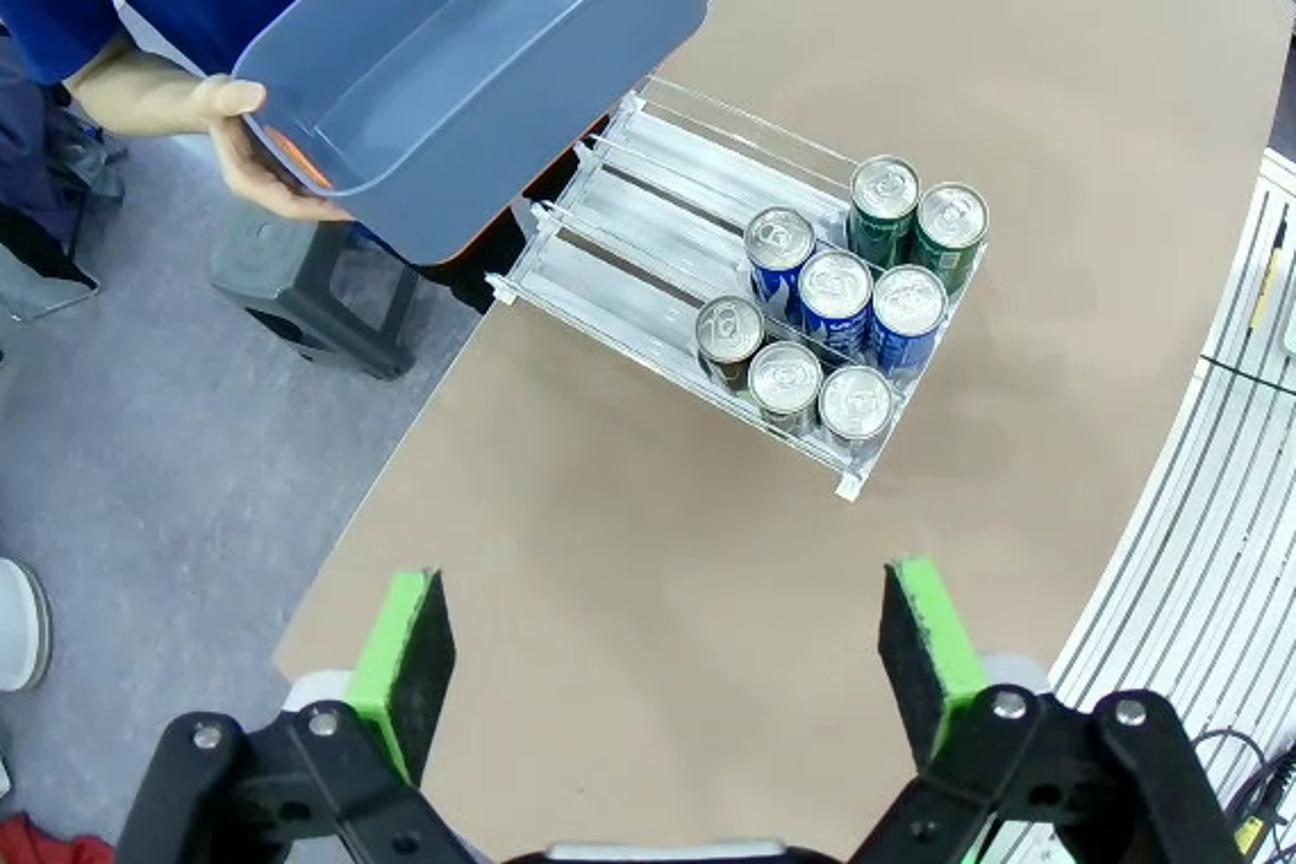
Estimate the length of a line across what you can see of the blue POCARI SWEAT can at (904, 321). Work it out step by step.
Physical size ≈ 5.0 cm
Opposite edges: (871, 321), (942, 321)
Size in pixels = 942 − 871 = 71 px
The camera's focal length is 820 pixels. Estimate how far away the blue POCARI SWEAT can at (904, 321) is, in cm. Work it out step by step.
Depth = focal length × physical size ÷ size in pixels = 820 × 5.0 ÷ 71 = 57.7 cm
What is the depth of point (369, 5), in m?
0.525
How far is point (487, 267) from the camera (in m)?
1.058
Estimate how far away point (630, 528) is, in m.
0.680
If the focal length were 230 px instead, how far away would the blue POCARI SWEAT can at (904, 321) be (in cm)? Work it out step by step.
Depth = focal length × physical size ÷ size in pixels = 230 × 5.0 ÷ 71 = 16.2 cm
